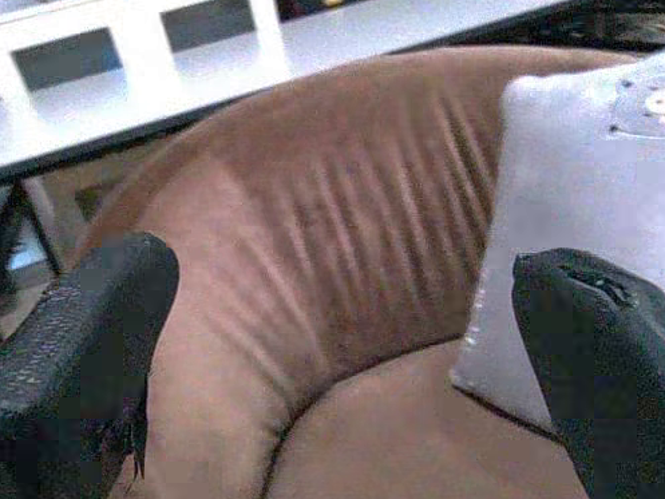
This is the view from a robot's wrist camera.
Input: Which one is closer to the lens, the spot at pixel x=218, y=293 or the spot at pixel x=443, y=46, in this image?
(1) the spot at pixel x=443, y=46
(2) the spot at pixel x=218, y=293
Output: (2)
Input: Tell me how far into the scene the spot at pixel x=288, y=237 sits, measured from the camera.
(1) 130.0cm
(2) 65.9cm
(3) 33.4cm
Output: (2)
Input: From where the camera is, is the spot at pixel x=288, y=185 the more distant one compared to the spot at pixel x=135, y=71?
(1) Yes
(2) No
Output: (2)
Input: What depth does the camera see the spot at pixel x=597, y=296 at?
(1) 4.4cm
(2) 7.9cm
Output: (2)
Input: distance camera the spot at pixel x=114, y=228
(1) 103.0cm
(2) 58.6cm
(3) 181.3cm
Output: (2)
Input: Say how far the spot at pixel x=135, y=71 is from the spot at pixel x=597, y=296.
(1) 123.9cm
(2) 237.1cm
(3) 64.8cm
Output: (1)
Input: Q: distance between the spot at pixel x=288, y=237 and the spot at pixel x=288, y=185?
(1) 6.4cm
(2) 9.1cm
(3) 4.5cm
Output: (1)
